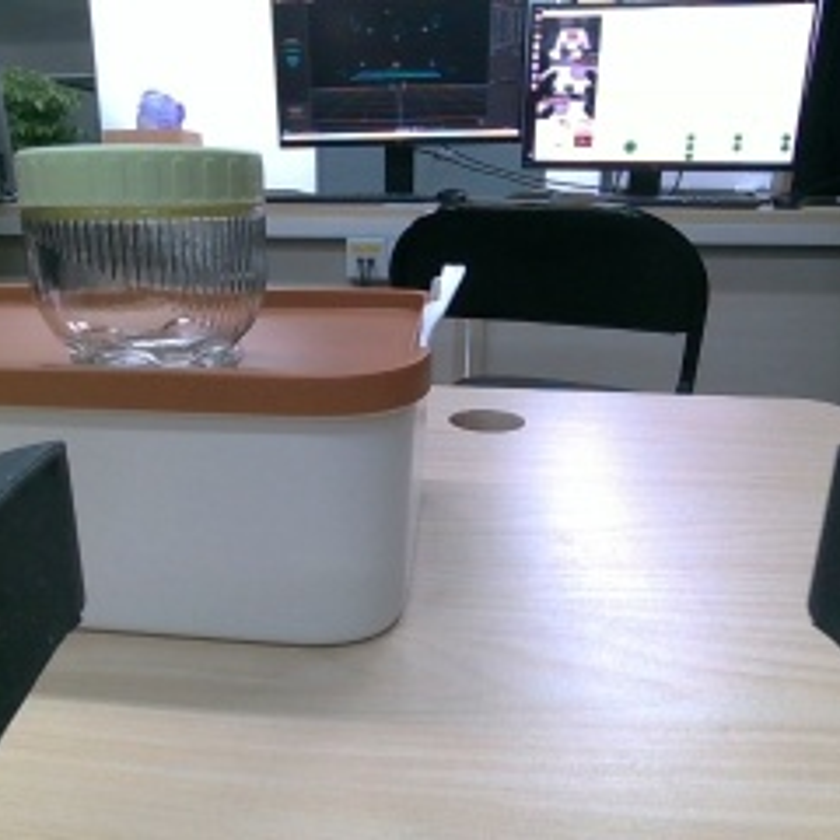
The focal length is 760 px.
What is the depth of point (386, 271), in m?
1.58
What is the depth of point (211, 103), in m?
4.56
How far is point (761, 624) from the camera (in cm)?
27.2
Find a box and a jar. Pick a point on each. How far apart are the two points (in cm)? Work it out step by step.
Box: pixel (243, 463), depth ≈ 23.4 cm
Jar: pixel (141, 215), depth ≈ 21.9 cm
Offset across the image ≈ 7.8 cm
Depth offset = 23.4 - 21.9 = 1.5 cm
Straight-line distance = √(offset across the image² + depth offset²) = √(7.8² + 1.5²) = 7.9 cm
